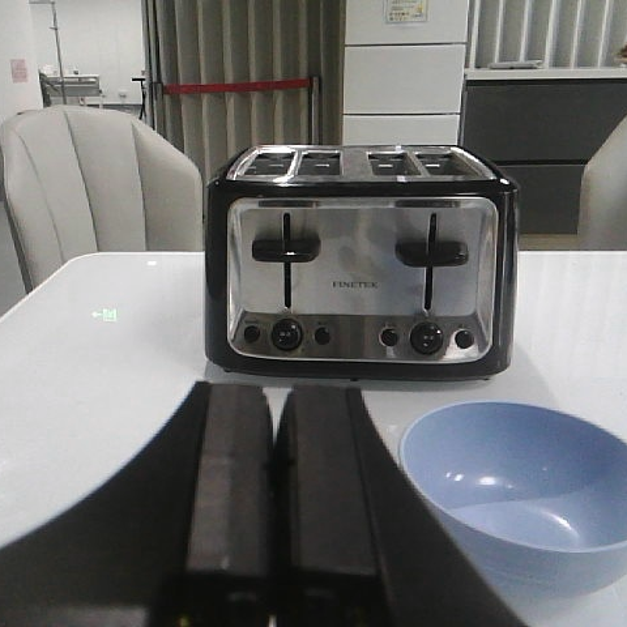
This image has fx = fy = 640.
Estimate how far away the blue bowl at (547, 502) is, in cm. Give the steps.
Real span ~ 13.1 cm
Edges: (469, 402), (615, 580)
Span in pixels = sqrt((615 - 469)**2 + (580 - 402)**2) = 230 px
Distance = focal length * real span / span in pixels = 640 * 13.1 / 230 = 36.5 cm
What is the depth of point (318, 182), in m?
0.504
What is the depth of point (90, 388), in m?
0.543
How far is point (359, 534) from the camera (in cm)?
7.7
